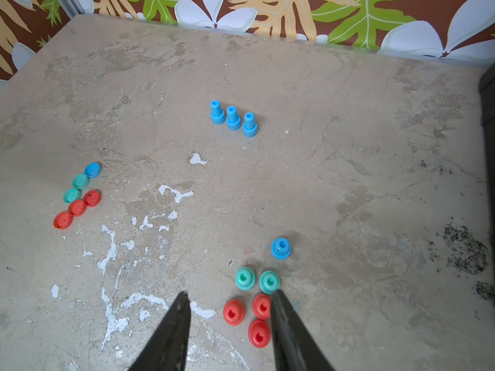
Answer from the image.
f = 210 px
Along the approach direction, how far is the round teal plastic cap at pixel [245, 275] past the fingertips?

12.1 centimeters

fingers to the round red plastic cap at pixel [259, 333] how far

17.6 centimeters

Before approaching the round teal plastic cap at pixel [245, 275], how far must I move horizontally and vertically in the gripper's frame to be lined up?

right: 1.9 centimeters, then down: 12.3 centimeters

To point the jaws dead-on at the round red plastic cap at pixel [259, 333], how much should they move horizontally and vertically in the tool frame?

right: 3.3 centimeters, then down: 15.5 centimeters

